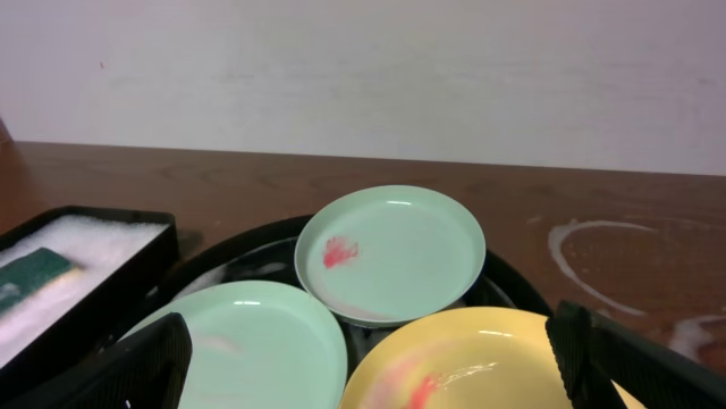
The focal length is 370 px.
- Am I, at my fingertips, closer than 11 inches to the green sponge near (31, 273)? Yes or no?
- No
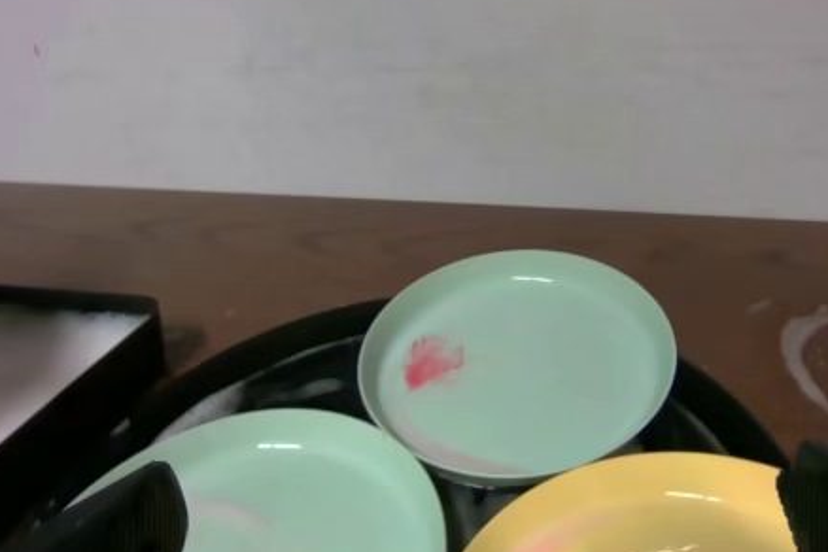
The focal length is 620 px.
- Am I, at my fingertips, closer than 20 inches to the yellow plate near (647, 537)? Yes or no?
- Yes
